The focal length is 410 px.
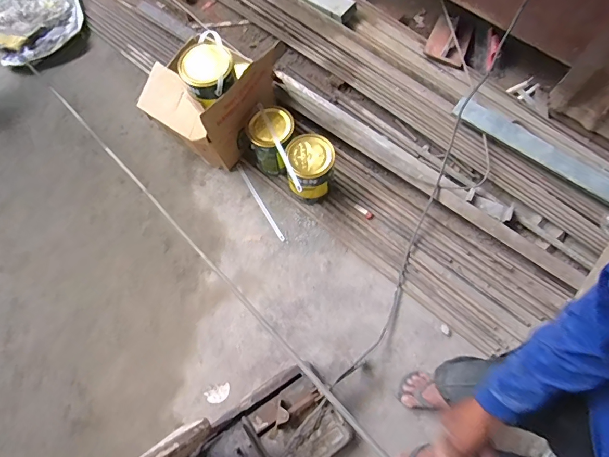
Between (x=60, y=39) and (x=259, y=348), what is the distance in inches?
64.77

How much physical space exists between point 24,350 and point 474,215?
5.203 feet

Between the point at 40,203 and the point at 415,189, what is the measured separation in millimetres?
1391

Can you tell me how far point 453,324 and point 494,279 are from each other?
22.2 centimetres

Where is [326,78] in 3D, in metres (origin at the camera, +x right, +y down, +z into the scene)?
(0.091, -0.627, 1.712)

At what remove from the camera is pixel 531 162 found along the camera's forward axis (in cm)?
149.3

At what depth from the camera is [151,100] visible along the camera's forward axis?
1434 mm

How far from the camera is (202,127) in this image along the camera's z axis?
1295 mm

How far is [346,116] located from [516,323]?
96.4cm

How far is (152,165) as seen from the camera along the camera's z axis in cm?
161.2

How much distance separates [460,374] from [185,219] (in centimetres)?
107.4

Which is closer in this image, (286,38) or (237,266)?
(237,266)

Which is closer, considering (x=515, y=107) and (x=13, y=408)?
(x=13, y=408)

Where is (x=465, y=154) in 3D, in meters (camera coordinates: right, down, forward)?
(0.604, -0.279, 1.537)

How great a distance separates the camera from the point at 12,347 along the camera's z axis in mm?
1357

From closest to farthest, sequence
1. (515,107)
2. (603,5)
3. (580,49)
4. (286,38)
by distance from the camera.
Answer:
(603,5)
(580,49)
(515,107)
(286,38)

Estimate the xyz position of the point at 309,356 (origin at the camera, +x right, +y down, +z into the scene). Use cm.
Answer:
(1.8, 42.1, 134.7)

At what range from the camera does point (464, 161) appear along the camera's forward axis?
153.6 cm

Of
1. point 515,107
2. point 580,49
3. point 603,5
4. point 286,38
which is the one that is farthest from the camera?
point 286,38

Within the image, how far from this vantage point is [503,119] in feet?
5.018

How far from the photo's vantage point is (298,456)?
3.868 ft

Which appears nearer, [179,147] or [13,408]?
[13,408]

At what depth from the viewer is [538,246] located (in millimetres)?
1380
